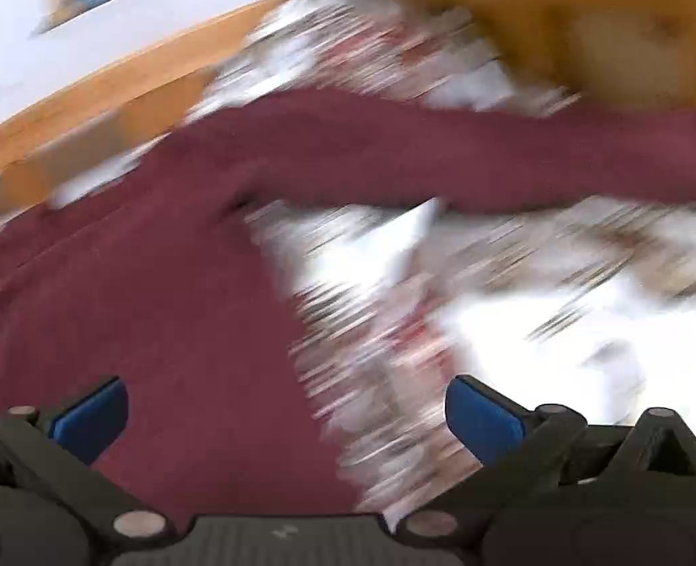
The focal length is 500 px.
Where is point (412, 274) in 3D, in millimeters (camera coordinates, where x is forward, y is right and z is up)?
(269, 35, 4)

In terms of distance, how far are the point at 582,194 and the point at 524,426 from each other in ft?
0.78

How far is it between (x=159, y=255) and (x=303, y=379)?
0.19 meters

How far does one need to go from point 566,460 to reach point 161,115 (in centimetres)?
64.2

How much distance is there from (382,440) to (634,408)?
13.0 cm

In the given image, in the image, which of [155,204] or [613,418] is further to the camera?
[155,204]

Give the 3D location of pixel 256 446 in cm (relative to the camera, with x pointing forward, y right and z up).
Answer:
(27.3, -5.1, -9.4)

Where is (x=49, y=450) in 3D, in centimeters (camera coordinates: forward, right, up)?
(6.8, -4.8, -2.8)

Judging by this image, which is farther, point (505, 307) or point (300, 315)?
point (300, 315)

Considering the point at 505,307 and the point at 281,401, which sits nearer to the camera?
the point at 505,307

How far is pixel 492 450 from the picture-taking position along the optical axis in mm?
106

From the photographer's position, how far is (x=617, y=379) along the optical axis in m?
0.17

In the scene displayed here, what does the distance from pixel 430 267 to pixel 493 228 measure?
70mm

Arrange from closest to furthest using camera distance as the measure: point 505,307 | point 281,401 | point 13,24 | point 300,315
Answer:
point 505,307 → point 281,401 → point 300,315 → point 13,24

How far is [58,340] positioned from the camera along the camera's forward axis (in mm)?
377

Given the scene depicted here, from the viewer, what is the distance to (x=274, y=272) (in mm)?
380

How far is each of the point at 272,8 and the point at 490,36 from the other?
1.001 ft

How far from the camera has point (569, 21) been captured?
13.56 inches

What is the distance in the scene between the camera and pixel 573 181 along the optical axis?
0.29 meters

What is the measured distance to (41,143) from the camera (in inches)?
21.76

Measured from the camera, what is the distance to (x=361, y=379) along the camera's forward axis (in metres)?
0.28

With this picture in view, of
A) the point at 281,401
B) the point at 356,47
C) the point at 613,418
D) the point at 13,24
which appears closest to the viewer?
the point at 613,418

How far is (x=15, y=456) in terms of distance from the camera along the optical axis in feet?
0.21
